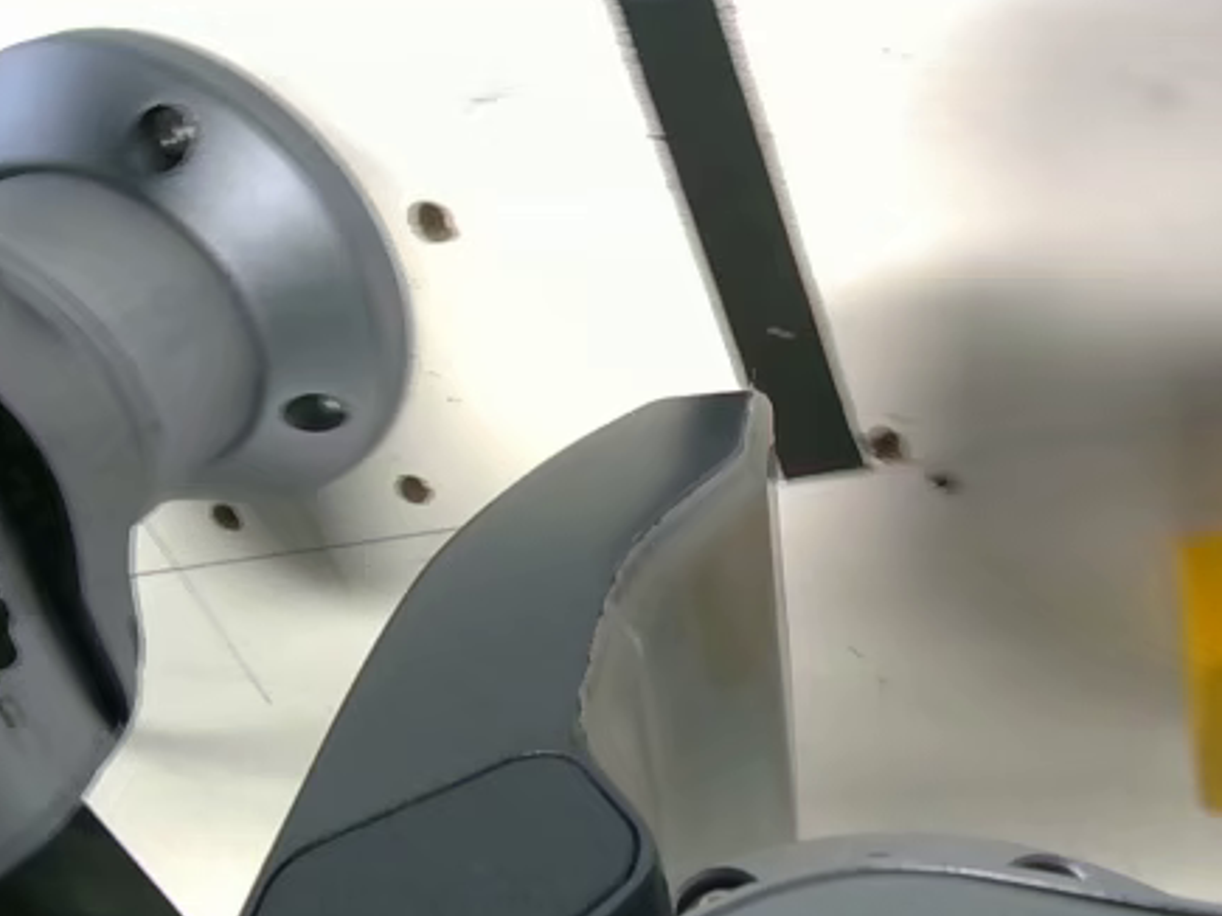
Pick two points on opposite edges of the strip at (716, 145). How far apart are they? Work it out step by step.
Actual size ≈ 1.7 cm
Opposite edges: (671, 161), (756, 132)
Size in pixels = √((756 − 671)² + (161 − 132)²) = 90 px
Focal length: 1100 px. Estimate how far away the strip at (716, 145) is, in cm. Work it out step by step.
Distance from the camera = focal length × actual size / size in pixels = 1100 × 1.7 / 90 = 20.8 cm
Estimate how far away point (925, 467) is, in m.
0.23
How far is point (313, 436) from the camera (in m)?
0.24
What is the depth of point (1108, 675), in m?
0.25
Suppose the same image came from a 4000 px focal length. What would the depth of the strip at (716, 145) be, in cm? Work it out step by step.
Distance from the camera = focal length × actual size / size in pixels = 4000 × 1.7 / 90 = 75.6 cm
